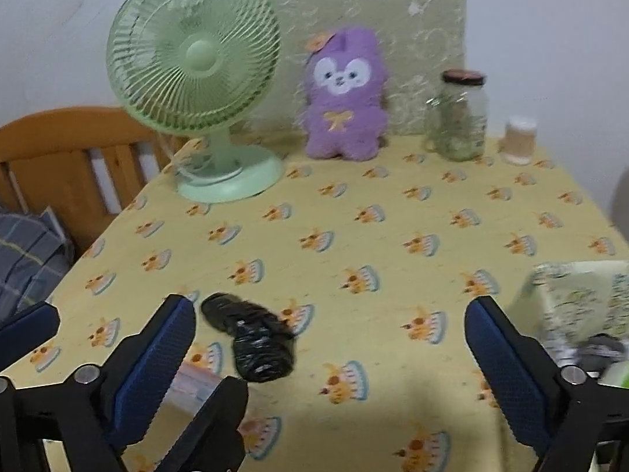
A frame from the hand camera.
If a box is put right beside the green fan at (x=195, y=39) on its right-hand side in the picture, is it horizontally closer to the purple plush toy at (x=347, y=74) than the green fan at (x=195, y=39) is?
yes
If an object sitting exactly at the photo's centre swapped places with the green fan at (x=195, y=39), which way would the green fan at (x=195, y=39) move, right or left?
right
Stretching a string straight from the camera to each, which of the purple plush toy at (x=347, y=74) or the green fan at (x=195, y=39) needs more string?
the purple plush toy
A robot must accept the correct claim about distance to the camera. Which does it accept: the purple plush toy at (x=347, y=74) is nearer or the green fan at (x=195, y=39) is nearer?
the green fan is nearer
